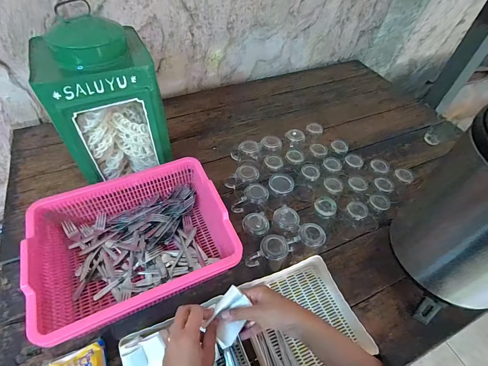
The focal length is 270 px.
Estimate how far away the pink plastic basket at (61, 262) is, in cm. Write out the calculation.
Endpoints: (19, 286), (224, 204)
True size: about 50.7 cm
Size in the image = sqrt((224 - 19)^2 + (286 - 204)^2) = 221 px
Distance = focal length * true size / size in the image = 270 * 50.7 / 221 = 61.9 cm
